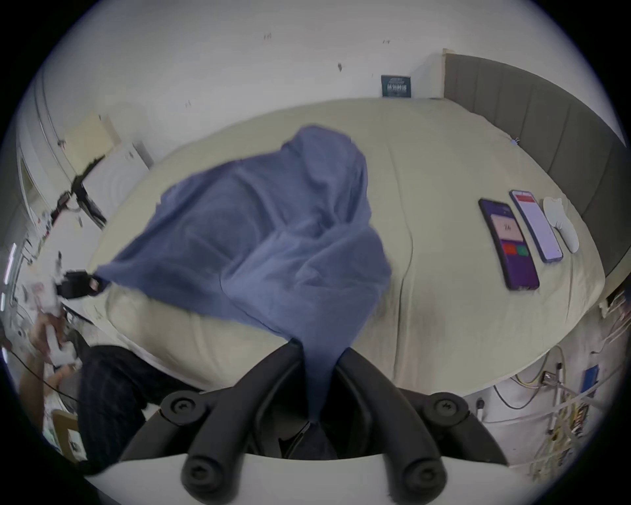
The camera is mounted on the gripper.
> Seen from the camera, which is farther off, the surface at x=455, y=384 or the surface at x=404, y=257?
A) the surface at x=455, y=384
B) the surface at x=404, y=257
B
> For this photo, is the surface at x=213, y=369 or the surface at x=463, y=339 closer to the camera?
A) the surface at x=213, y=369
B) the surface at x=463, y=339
B
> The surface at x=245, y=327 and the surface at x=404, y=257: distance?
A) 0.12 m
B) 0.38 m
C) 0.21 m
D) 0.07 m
C
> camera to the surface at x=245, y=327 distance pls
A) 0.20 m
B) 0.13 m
A
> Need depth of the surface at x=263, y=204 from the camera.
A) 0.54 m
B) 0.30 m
B
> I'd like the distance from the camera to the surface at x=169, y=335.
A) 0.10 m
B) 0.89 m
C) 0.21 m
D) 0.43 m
C
